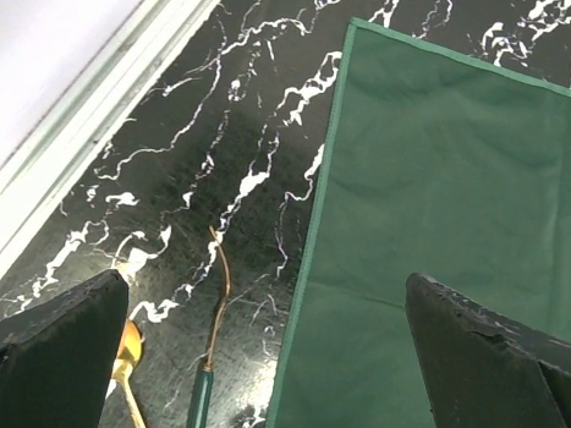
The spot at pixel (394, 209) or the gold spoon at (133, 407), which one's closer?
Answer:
The gold spoon at (133, 407), by the look of it.
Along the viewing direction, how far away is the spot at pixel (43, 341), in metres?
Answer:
About 0.091 metres.
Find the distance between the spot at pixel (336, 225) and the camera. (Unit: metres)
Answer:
I'd say 0.402 metres.
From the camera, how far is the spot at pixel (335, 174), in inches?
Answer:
16.1 inches from the camera.
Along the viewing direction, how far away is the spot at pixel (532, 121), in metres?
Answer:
About 0.455 metres from the camera.
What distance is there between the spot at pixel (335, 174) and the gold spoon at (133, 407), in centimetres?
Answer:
Somewhere around 24.2 centimetres.
